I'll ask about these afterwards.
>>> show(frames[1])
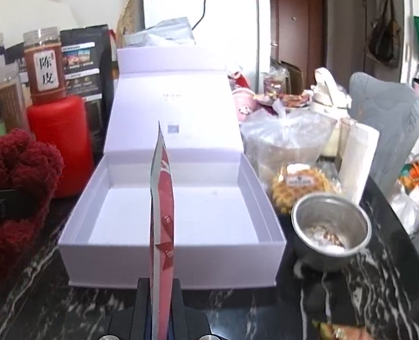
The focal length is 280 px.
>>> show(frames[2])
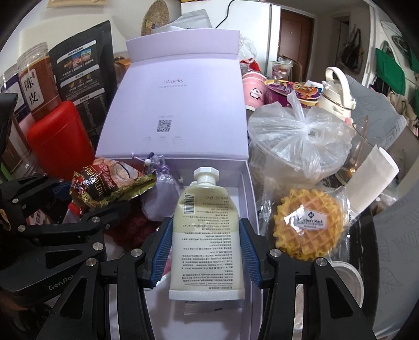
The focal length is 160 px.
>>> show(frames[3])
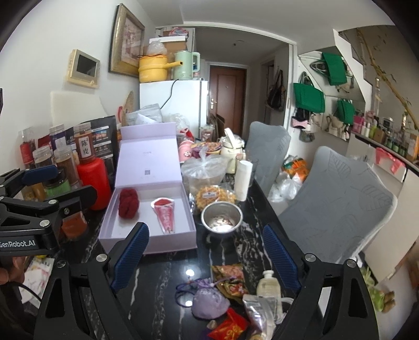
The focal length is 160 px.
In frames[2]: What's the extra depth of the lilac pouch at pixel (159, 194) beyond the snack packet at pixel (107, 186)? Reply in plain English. That's about 5.3 centimeters.
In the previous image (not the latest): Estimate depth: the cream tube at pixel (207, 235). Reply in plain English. It's roughly 10.6 centimeters from the lens.
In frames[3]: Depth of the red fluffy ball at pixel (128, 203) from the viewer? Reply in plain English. 39.2 centimeters from the camera.
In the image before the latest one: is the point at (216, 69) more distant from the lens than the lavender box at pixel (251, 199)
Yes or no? yes
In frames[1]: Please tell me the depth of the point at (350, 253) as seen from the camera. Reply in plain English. 25.3 centimeters or so.
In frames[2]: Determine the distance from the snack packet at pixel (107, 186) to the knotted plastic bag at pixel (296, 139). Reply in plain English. About 20.0 centimeters, straight-line.
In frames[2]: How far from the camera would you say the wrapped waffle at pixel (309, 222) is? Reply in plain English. It's roughly 14.5 centimeters from the lens.
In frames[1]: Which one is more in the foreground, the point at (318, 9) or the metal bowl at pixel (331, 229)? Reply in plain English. That's the metal bowl at pixel (331, 229).
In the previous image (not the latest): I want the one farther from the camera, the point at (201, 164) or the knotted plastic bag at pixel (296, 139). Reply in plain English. The point at (201, 164) sits farther back.
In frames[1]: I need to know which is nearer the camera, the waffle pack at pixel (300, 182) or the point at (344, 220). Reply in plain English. That would be the point at (344, 220).
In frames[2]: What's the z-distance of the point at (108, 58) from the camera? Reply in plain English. 18.2 centimeters from the camera.
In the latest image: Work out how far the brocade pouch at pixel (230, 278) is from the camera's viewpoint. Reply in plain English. Its depth is about 23.7 centimeters.
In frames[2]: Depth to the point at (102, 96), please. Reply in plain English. It's 21.9 centimeters away.
